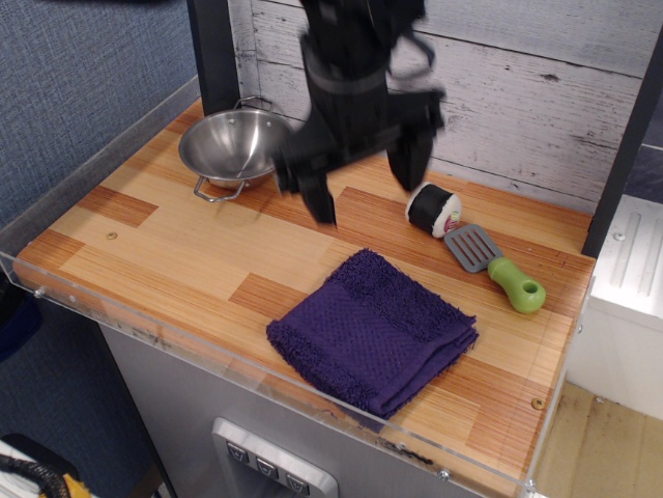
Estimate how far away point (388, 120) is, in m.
0.341
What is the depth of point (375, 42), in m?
0.288
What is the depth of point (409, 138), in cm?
35.7
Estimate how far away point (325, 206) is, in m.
0.364
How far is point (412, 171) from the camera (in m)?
0.372
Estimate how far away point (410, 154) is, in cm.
36.2
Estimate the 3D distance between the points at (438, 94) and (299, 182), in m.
0.090
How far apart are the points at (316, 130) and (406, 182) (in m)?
0.077
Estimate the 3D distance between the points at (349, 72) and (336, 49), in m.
0.012
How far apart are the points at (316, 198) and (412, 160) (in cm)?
6.1
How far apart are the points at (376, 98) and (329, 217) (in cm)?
8.3
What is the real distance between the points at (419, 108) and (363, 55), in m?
0.066
